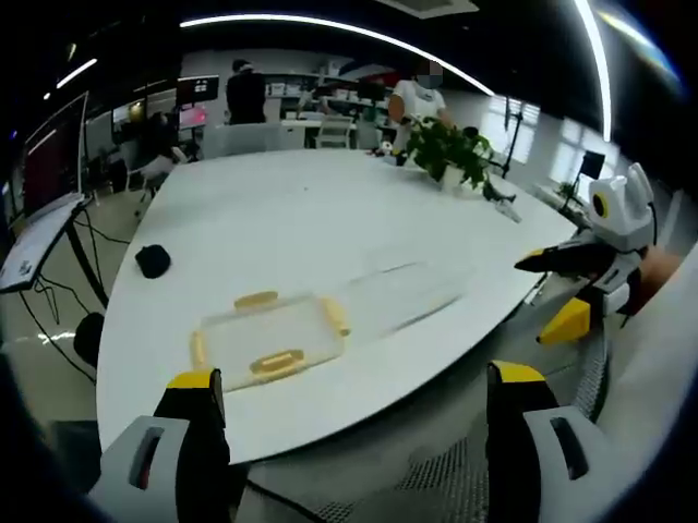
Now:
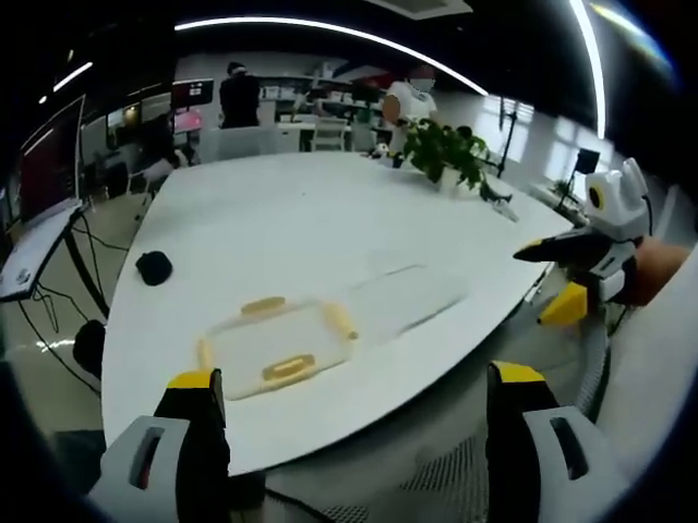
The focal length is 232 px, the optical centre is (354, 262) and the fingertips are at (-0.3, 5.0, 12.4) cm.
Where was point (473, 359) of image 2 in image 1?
[471, 358]
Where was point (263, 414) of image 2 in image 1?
[252, 407]
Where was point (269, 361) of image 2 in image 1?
[259, 355]
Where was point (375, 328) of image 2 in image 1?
[369, 324]
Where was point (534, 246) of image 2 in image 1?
[536, 256]
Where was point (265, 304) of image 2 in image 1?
[258, 298]
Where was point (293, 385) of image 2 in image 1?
[283, 379]
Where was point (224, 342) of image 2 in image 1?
[216, 335]
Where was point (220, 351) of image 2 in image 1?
[212, 344]
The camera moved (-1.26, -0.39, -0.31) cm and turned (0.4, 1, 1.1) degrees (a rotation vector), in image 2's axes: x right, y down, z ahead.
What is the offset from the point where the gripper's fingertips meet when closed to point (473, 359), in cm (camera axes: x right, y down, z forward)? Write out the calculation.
Match in image 1: (471, 358)
Lens distortion: too large to triangulate
Depth by eye ≈ 29.2 cm
Right of the camera ≈ 17.9 cm
Down from the camera ≈ 14.5 cm
From the fingertips = (right, down, depth) - fingertips = (17.9, 14.5, 29.2) - (-0.3, 5.0, 12.4) = (18.2, 9.5, 16.8) cm
Would the fingertips close on that exact spot? no
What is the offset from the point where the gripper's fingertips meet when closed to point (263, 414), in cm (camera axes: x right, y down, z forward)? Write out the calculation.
Match in image 1: (252, 407)
Lens distortion: too large to triangulate
Depth by eye ≈ 19.1 cm
Right of the camera ≈ -9.6 cm
Down from the camera ≈ 16.1 cm
From the fingertips = (right, down, depth) - fingertips = (-9.6, 16.1, 19.1) - (-0.3, 5.0, 12.4) = (-9.3, 11.1, 6.7) cm
Would the fingertips close on that exact spot? no
